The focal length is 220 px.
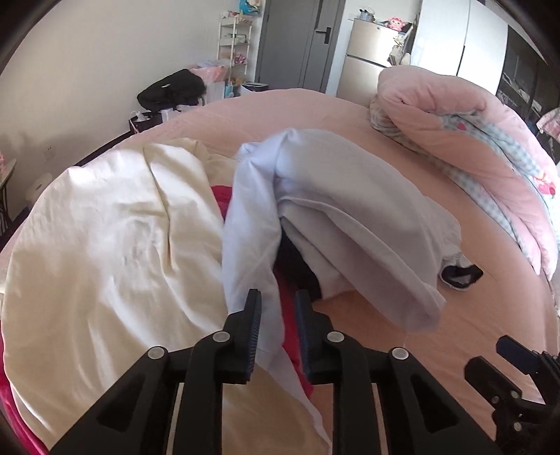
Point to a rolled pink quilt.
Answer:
(472, 139)

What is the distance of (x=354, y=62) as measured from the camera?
4.011ft

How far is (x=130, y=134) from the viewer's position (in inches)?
46.66

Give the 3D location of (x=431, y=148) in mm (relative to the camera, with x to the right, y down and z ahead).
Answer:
(399, -236, 415)

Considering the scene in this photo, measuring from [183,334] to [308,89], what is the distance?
2.482 meters

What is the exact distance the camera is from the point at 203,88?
131.5cm

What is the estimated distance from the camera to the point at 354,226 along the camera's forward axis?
0.368 feet

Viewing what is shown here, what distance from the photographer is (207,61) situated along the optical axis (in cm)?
129.8

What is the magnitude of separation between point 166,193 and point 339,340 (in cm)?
15.9

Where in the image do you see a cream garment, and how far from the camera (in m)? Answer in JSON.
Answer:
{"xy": [104, 252], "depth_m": 0.117}

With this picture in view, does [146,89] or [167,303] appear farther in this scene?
[146,89]

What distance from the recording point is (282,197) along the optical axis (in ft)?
0.411

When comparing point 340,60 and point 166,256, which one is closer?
point 166,256

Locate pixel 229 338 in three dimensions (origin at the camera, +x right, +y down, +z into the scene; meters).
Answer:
(-0.017, 0.035, 0.068)

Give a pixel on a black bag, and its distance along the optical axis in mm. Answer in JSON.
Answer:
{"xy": [172, 87], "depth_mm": 1089}

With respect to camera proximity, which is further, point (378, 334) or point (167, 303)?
point (378, 334)

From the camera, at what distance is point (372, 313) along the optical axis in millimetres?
179

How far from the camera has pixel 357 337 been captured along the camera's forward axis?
0.163 m

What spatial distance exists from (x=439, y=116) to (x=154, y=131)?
671mm

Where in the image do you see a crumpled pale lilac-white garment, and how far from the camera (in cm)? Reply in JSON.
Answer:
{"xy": [335, 203], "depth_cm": 12.0}

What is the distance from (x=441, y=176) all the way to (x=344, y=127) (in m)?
0.321
